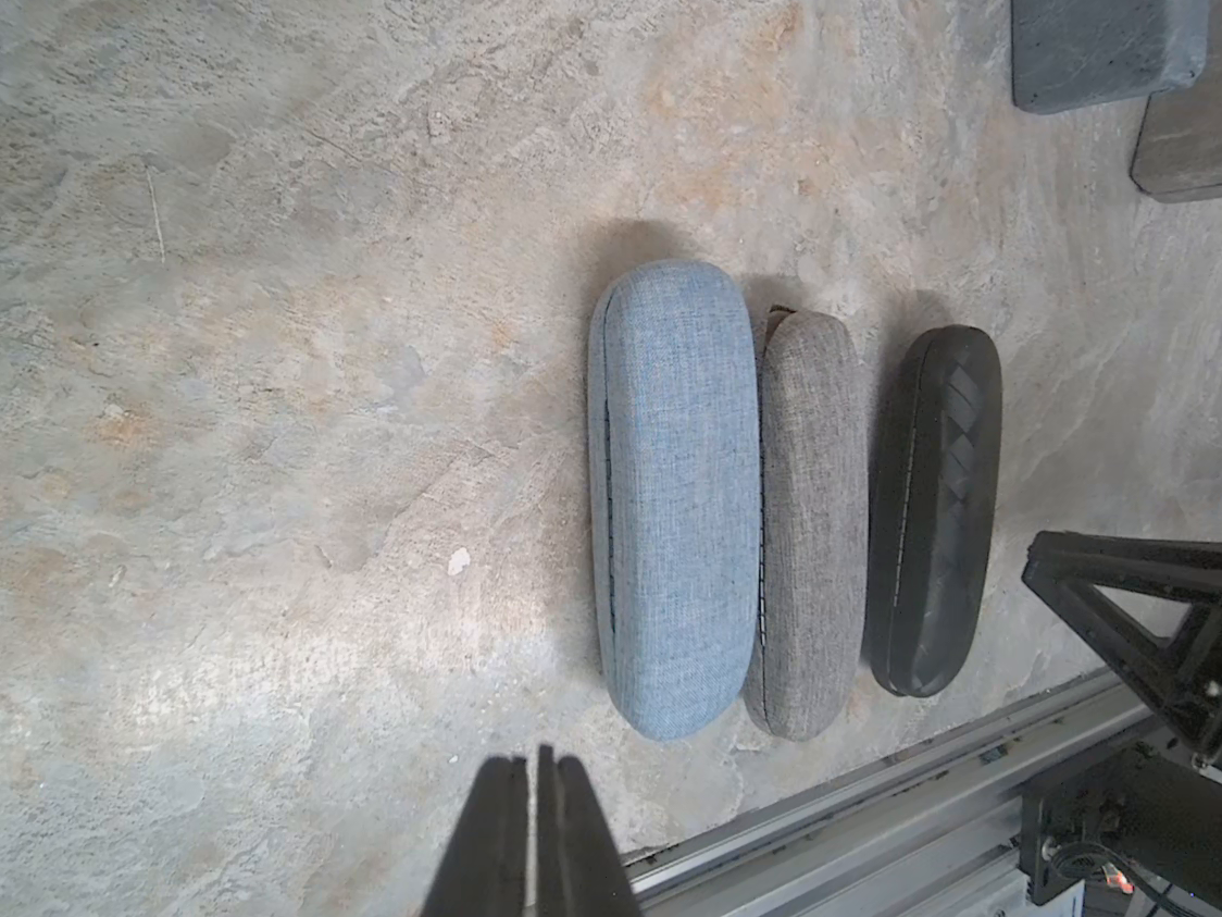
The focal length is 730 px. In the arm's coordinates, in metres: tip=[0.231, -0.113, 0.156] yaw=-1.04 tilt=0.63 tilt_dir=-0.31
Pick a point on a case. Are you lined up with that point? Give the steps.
Case: pixel (933, 508)
Spot straight below the gripper: (308, 518)
Error right in the picture ≈ 0.243 m
Error up in the picture ≈ -0.017 m
Picture right, in the arm's axes = (cos(yaw), sin(yaw)) = (cos(-1.04), sin(-1.04)) = (0.506, -0.862)
Picture up, in the arm's axes = (-sin(yaw), cos(yaw)) = (0.862, 0.506)
Move = error right * picture right + error up * picture up = 0.243 * (0.506, -0.862) + (-0.017) * (0.862, 0.506) = (0.108, -0.218) m
New position = tip + move = (0.231, -0.113) + (0.108, -0.218) = (0.339, -0.331) m
Distance to move = sqrt(0.108^2 + (-0.218)^2) = 0.243 m
Lined up (within 0.02 m)? 0.243 >= 0.02, so no
